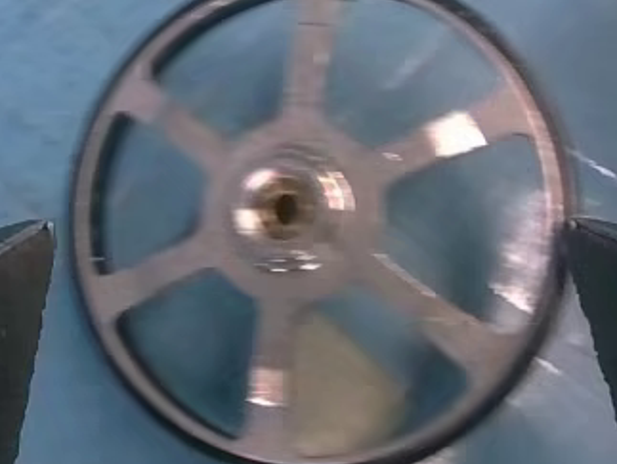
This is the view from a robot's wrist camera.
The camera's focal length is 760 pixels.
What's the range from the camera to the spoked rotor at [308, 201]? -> 11.9 centimeters
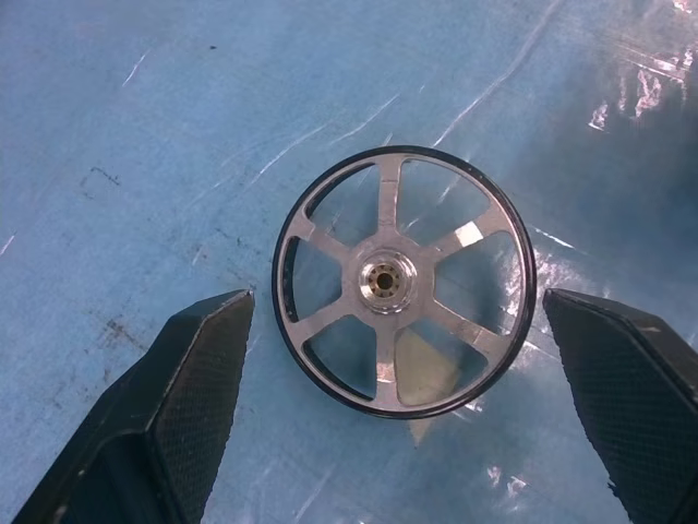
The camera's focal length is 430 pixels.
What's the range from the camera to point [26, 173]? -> 19.9 centimeters
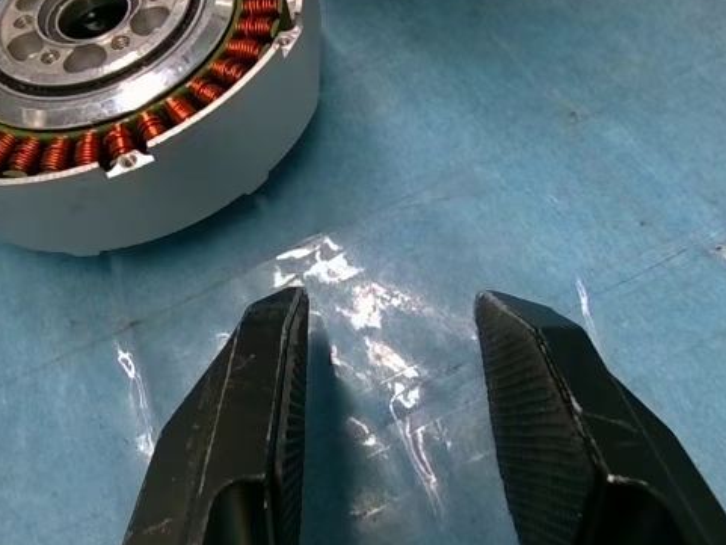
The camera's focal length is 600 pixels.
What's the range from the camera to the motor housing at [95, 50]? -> 10.6 centimeters
